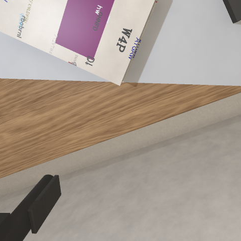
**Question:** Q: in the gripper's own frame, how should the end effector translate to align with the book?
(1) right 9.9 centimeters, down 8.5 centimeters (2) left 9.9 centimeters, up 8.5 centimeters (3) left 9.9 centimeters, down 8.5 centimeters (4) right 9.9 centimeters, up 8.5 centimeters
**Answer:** 2

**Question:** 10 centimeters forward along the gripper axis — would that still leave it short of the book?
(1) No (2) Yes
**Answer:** 2

